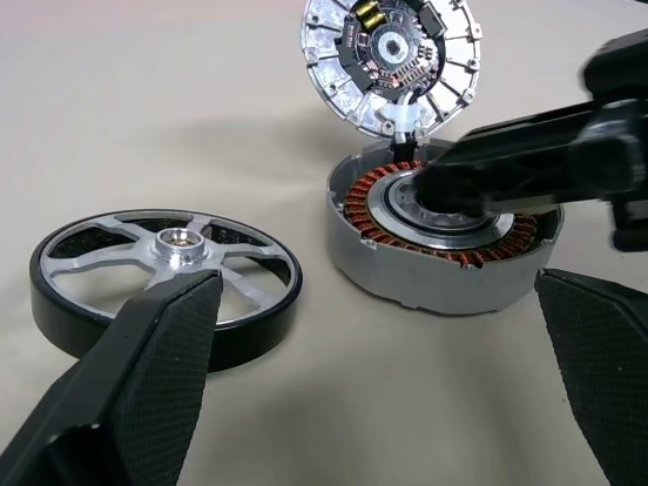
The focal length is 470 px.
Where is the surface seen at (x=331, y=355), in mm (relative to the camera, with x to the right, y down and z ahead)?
(3, 38, 156)

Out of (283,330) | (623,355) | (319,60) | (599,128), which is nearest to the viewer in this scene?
(623,355)

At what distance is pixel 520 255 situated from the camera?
0.16 meters

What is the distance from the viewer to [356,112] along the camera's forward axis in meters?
0.21

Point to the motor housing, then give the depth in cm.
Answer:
(443, 238), 16.8 cm

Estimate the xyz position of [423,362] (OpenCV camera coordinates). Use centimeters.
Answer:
(3.4, 4.0, 15.6)

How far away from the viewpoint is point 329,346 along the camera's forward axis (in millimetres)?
160

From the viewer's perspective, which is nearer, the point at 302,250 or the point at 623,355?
the point at 623,355

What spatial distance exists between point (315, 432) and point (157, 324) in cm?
7.4

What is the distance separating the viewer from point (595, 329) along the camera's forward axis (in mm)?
79

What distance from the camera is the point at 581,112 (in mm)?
131

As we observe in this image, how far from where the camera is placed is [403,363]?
0.510ft

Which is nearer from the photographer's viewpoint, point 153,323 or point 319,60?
point 153,323

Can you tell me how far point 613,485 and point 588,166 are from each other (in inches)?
2.69

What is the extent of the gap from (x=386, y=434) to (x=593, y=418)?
65 millimetres

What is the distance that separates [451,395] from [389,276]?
4.6cm

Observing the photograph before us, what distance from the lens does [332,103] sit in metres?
0.21

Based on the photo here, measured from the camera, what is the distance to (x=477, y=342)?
163 millimetres

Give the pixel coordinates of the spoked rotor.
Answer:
(166, 271)
